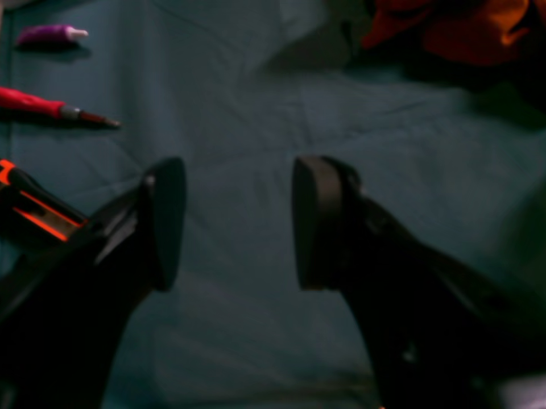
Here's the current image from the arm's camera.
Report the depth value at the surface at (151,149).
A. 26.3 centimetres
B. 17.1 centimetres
A.
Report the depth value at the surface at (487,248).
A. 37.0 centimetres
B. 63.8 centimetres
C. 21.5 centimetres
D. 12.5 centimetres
C.
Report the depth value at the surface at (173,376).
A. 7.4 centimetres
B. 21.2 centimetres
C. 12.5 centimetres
B.
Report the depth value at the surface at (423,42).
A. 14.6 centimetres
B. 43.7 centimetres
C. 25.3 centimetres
C.
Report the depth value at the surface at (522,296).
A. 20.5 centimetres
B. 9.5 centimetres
A.
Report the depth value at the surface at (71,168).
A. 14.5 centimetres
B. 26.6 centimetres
B.
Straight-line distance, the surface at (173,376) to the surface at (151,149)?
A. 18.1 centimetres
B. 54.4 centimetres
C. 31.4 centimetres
A.
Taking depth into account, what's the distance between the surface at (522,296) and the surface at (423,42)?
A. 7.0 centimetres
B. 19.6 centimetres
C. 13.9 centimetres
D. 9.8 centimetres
B.
